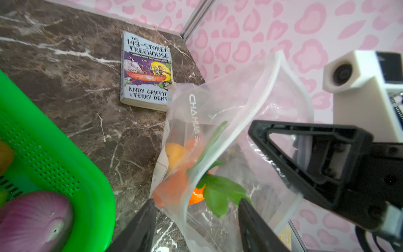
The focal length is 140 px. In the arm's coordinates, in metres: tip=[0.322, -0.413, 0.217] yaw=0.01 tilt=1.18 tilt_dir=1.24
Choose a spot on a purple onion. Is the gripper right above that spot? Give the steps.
Purple onion: at (32, 220)
Where the gripper would land: (112, 219)
Error right in the image ≈ -0.085 m
Error up in the image ≈ -0.004 m
Image right, in the arm's axes = (cos(yaw), sin(yaw)) = (cos(0.01), sin(0.01)) = (1.000, 0.010)
Image up, in the arm's axes = (-sin(yaw), cos(yaw)) = (-0.010, 1.000)
Move = error right × image right + error up × image up = -0.085 × (1.000, 0.010) + (-0.004) × (-0.010, 1.000) = (-0.085, -0.005) m
Target = tip + move = (0.322, -0.413) + (-0.085, -0.005) = (0.237, -0.418) m
Length of the move = √((-0.085)² + (-0.005)²) = 0.085 m
Lined up (within 0.02 m)? 0.085 ≥ 0.02, so no
